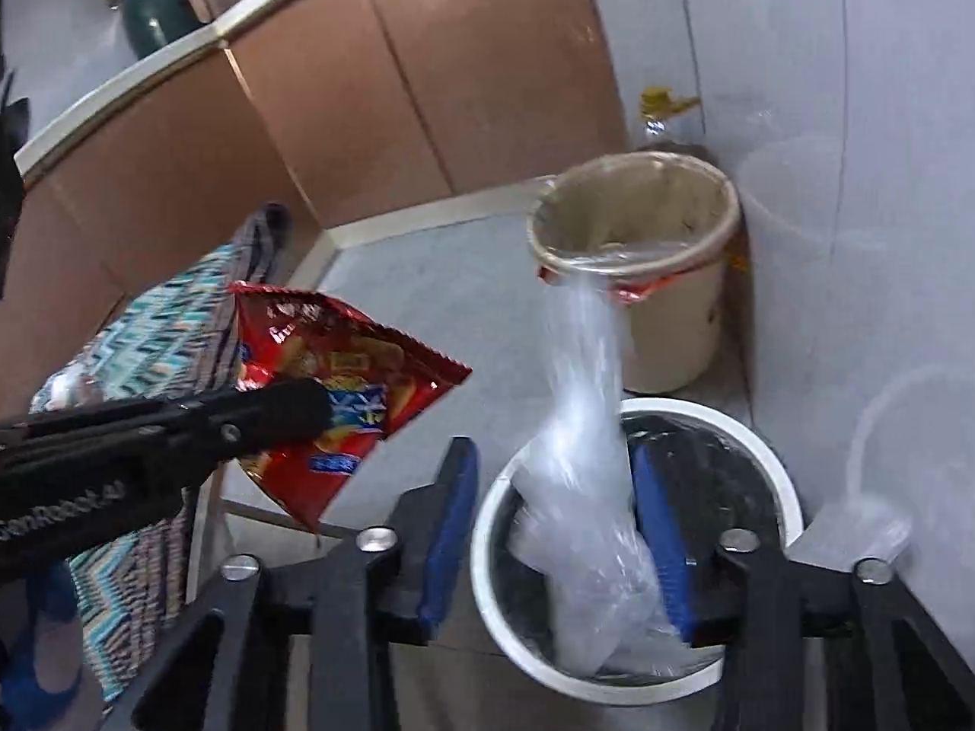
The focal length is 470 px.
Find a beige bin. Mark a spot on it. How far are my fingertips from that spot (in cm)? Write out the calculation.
Where the fingertips would meet: at (561, 459), depth ≈ 12.9 cm
Beige bin: at (641, 218), depth ≈ 69.8 cm
Ahead = object depth - fingertip depth = 69.8 - 12.9 = 56.9 cm
Right of the fingertips ≈ 12.7 cm
Down from the fingertips ≈ -20.7 cm
Total distance = sqrt(ahead^2 + right^2 + down^2) = sqrt(56.9^2 + 12.7^2 + (-20.7)^2) = 61.9 cm
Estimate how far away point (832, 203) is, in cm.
22.8
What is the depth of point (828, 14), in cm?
15.9
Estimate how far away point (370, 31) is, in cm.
80.8
